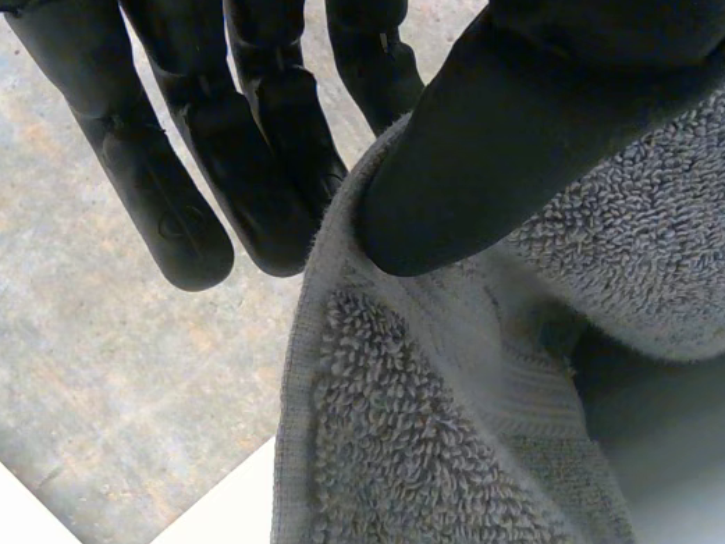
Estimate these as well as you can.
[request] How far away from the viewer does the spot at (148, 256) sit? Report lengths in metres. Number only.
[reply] 0.622
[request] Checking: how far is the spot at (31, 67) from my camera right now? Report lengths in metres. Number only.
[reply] 0.590
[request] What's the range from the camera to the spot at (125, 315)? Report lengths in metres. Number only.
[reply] 0.618
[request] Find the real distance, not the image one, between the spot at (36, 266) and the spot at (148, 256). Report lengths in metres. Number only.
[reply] 0.120
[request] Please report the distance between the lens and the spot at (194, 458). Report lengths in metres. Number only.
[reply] 0.638
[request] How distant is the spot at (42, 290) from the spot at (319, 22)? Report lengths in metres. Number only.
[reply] 0.449
